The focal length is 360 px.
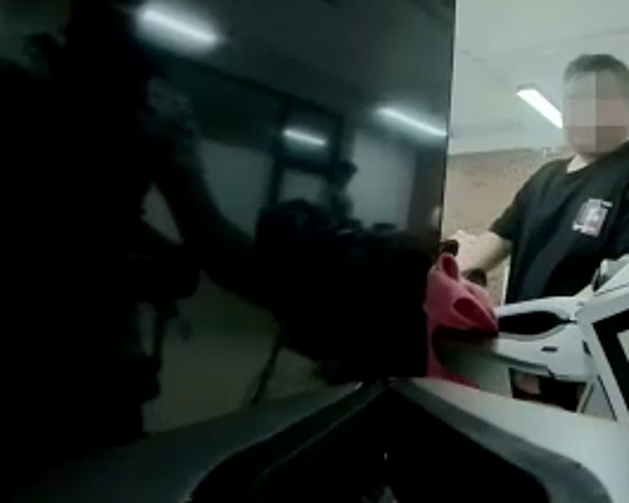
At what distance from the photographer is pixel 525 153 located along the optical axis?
3616 millimetres

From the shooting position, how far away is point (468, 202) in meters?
4.073

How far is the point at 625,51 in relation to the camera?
1795 mm

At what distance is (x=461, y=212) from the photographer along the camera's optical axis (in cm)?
413.1

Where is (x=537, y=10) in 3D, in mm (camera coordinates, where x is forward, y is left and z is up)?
(1755, -1468, 1590)

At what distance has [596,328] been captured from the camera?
0.129m

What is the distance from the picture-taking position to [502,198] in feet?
12.413

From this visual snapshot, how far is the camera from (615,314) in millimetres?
123

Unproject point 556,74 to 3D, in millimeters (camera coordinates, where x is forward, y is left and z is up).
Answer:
(2422, -2093, 1502)

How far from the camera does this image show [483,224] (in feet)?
12.836

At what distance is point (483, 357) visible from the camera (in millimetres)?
209
